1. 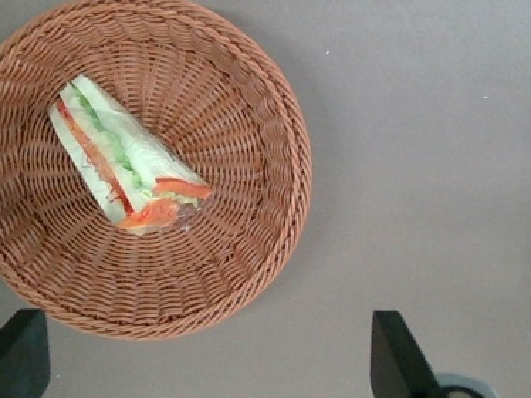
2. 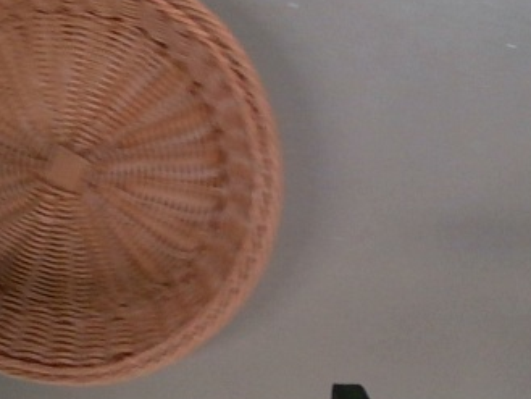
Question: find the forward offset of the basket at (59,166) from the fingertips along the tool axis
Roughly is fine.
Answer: 29 centimeters in the pointing direction.

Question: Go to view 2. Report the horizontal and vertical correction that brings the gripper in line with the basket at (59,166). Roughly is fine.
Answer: Correction is 9 centimeters left and 2 centimeters up.

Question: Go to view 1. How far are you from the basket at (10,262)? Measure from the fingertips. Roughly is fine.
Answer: roughly 37 centimeters

